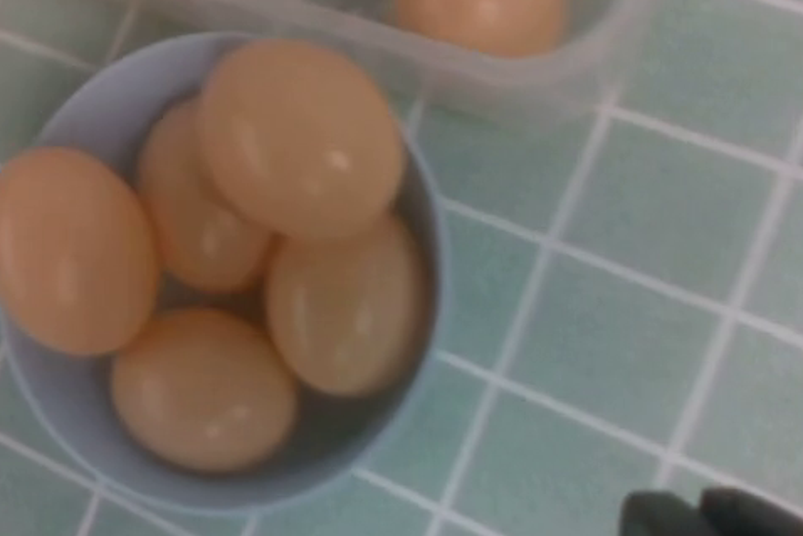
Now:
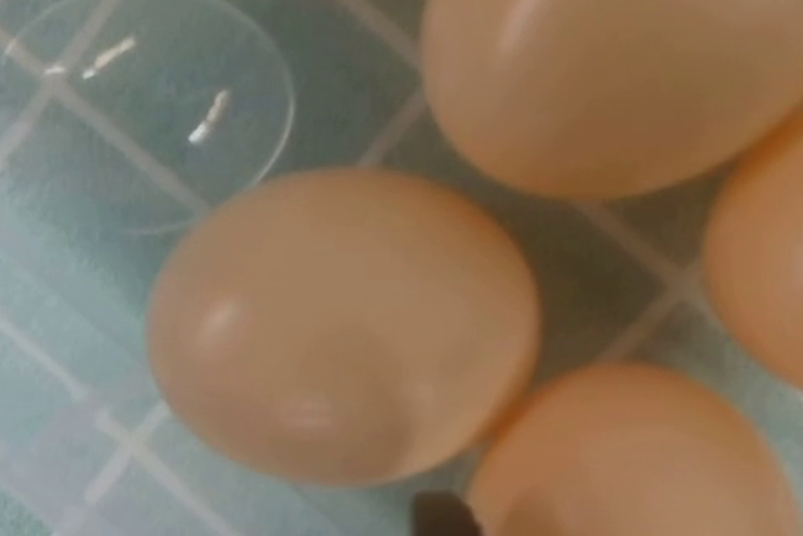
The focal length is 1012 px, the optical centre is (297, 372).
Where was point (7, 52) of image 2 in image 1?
out of view
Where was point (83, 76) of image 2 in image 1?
out of view
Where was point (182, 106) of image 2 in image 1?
out of view
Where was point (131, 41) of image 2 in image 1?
out of view
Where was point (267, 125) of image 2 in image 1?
out of view
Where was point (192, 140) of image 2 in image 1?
out of view
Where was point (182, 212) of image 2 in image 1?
out of view
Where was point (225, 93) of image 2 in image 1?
out of view
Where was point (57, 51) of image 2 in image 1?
out of view
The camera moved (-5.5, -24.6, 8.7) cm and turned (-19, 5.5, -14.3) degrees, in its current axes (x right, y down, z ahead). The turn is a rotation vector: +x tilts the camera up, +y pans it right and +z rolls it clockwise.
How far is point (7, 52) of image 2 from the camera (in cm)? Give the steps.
In image 1: out of view, so can't triangulate
Estimated depth ≈ 16.2 cm
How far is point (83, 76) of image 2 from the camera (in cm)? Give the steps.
In image 1: out of view, so can't triangulate
Estimated depth ≈ 16.0 cm
